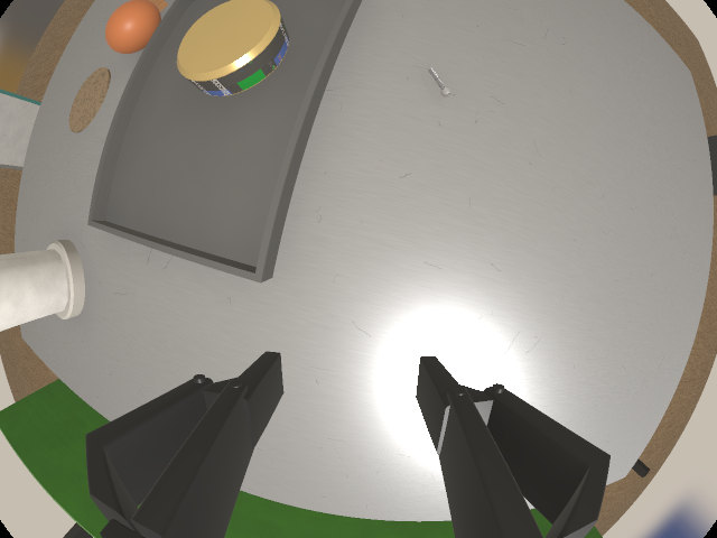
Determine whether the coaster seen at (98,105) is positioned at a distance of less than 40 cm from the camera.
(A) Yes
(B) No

A

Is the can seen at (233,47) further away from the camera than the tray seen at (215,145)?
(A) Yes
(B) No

B

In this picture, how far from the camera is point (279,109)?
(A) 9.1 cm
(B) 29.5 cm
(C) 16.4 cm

C

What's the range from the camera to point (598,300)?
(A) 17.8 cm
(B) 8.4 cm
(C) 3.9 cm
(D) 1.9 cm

A

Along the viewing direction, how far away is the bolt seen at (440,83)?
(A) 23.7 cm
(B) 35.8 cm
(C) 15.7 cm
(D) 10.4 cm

C

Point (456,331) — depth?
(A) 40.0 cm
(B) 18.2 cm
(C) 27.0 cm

B

